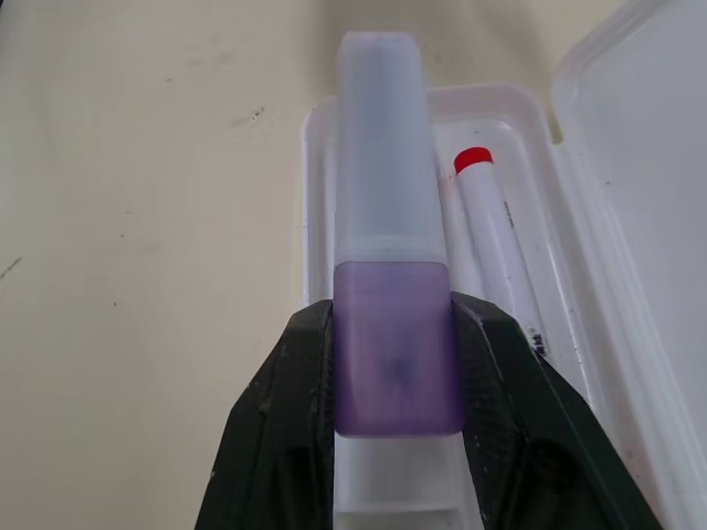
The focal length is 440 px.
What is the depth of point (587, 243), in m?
0.152
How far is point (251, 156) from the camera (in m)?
0.179
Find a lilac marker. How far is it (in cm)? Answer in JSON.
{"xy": [393, 337], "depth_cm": 8.7}
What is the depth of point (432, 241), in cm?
10.0
